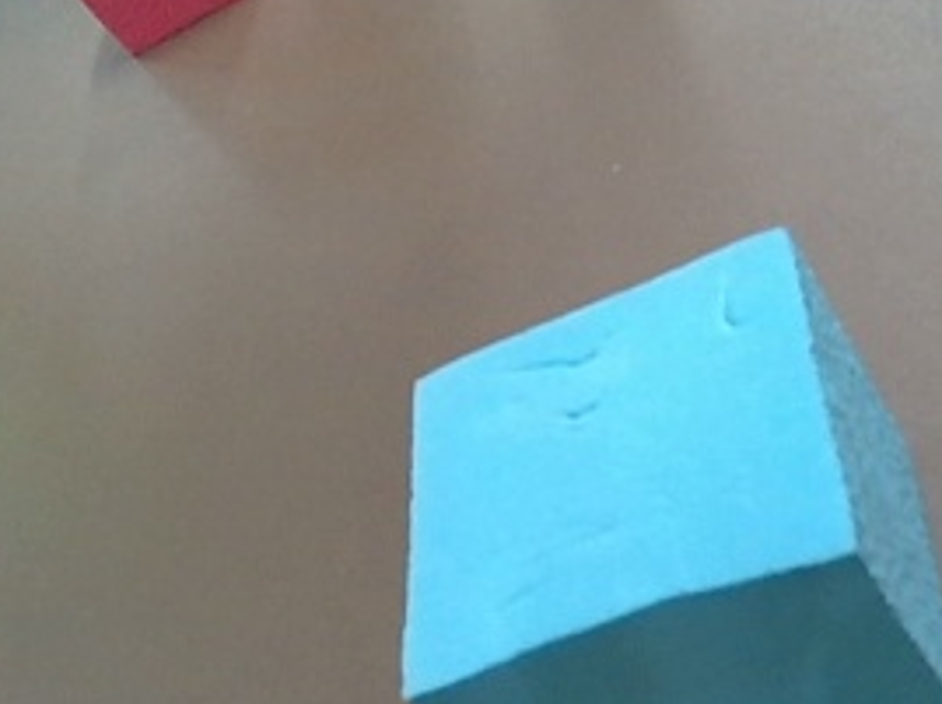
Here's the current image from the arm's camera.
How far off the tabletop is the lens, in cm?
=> 19.0cm
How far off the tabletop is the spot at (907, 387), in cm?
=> 0.0cm
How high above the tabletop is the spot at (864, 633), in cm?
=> 4.1cm
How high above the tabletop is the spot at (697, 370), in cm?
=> 6.0cm
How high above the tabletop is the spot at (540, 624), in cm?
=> 6.0cm
